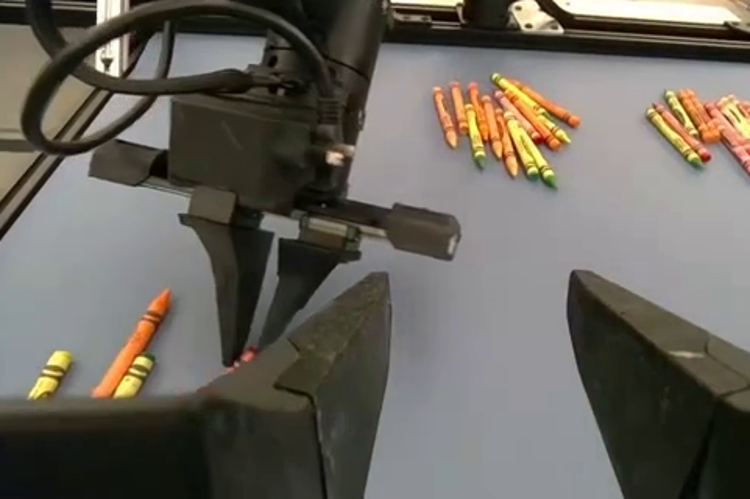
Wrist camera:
Measured from the gripper's fingertips, which is closer: the yellow-green crayon at x=654, y=116 or the orange crayon at x=133, y=350?
A. the orange crayon
B. the yellow-green crayon
A. the orange crayon
Which direction must the yellow crayon at x=61, y=359 be moved, horizontally, to be centred in the photograph?
A. right
B. left
A. right
i need to know: does the yellow crayon at x=61, y=359 go farther from the camera or closer to the camera when it's moved to the yellow-green crayon at x=654, y=116?
A. farther
B. closer
A. farther
is the yellow-green crayon at x=654, y=116 down or up from the yellow crayon at x=61, y=359 in the frame
A. up
B. down
A. up
